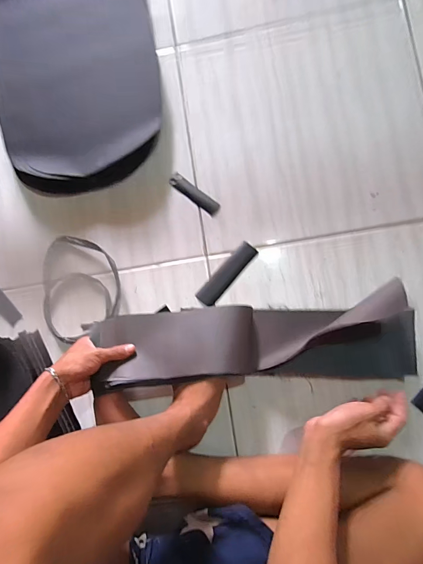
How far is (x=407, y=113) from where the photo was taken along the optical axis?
64.3 centimetres

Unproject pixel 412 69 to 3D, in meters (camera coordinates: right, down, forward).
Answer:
(0.329, -0.347, 0.657)

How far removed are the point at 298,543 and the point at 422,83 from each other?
726 millimetres

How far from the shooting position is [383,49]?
2.188ft

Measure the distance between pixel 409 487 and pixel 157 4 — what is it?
34.58 inches

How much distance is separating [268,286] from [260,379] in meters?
0.156

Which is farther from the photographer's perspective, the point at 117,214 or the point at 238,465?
the point at 117,214

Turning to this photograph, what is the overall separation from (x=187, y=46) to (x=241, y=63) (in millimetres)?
108

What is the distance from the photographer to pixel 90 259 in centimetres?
58.5

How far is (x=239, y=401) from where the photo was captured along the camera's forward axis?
21.53 inches

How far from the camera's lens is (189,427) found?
0.414 m

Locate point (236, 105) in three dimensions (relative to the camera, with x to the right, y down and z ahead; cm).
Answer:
(3.9, -30.5, 65.5)

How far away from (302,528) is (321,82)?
68.9 centimetres

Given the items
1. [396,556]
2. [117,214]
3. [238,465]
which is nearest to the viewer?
[396,556]

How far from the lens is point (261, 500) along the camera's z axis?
441mm

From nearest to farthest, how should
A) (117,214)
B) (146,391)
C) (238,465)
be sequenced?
(238,465)
(146,391)
(117,214)

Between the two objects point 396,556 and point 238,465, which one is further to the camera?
point 238,465

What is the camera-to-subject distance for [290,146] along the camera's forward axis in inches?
25.25

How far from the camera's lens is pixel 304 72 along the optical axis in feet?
2.184

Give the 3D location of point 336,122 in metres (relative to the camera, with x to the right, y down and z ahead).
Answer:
(0.208, -0.266, 0.648)

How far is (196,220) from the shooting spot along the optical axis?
61.5 centimetres

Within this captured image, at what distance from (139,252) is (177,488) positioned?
388mm

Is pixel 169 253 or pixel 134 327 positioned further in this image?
pixel 169 253
